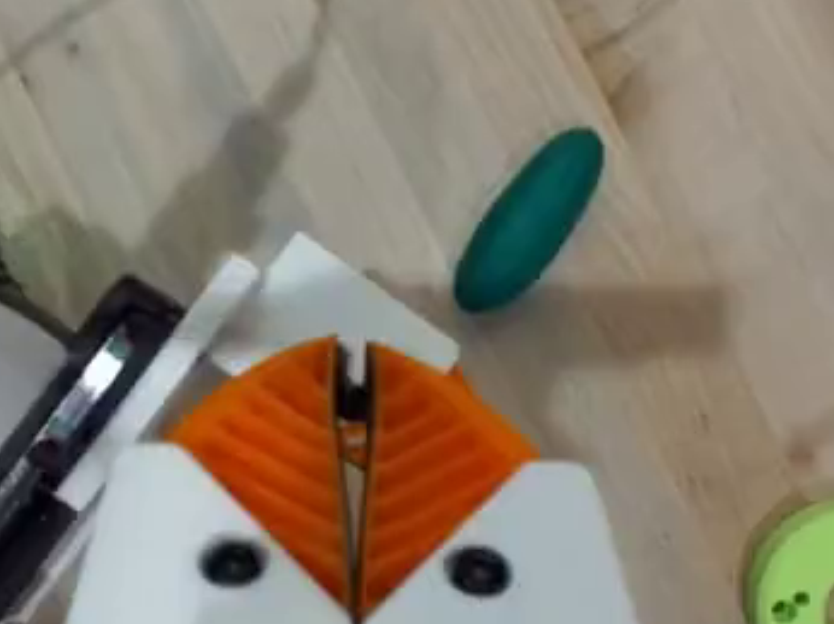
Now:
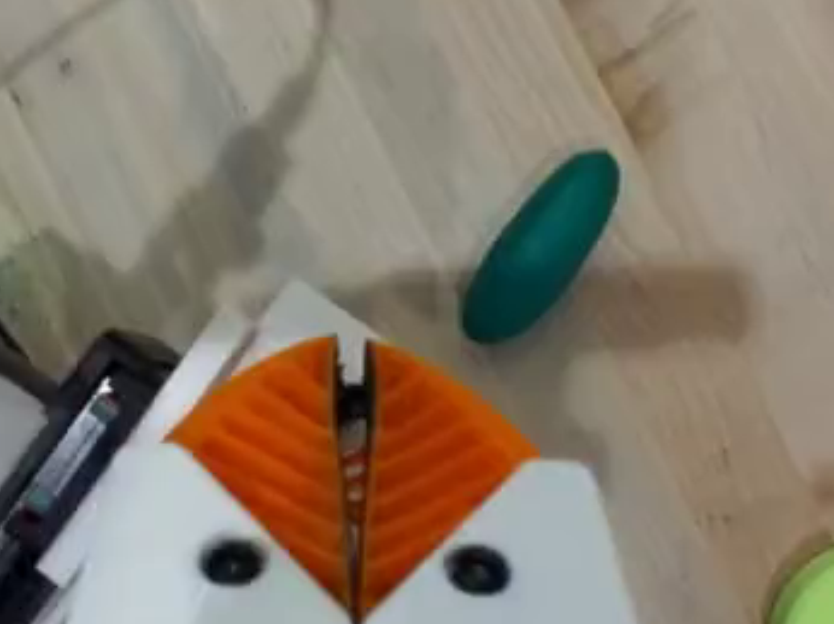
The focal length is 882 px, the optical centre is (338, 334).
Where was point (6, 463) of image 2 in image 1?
[28, 398]
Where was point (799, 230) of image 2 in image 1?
[774, 204]
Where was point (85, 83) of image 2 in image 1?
[92, 66]
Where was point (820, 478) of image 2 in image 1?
[795, 440]
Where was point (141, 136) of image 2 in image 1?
[145, 117]
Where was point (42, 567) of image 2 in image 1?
[61, 493]
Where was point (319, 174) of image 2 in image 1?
[317, 153]
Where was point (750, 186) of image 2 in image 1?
[728, 163]
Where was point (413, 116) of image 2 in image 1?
[407, 97]
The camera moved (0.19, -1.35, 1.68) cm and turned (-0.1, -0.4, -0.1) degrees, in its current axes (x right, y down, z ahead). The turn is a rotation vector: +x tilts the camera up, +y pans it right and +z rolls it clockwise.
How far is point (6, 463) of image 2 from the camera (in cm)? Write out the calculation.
In image 1: (28, 398)
Lens distortion: small
With the camera's turn undone = (28, 398) rotated by (0.1, 0.4, 0.1) degrees = (35, 396)
Parallax in y = 396 − 463 = -67 px
Pixels from centre = 396 − 334 = 62 px
Depth = (focal length × move down − pixels from centre × move ahead) / parallax = (882 × (-1.35) − 62 × 1.68) / (-67) = (-1190.7 − 104.16) / (-67) = -1294.86 / (-67) = 19.3 cm
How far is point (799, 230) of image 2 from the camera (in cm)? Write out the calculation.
In image 1: (774, 204)
Lens distortion: small
With the camera's turn undone = (774, 204) rotated by (0.1, 0.4, 0.1) degrees = (782, 203)
Parallax in y = 203 − 230 = -27 px
Pixels from centre = 203 − 334 = -131 px
Depth = (focal length × move down − pixels from centre × move ahead) / parallax = (882 × (-1.35) − (-131) × 1.68) / (-27) = (-1190.7 − (-220.08)) / (-27) = -970.62 / (-27) = 35.9 cm
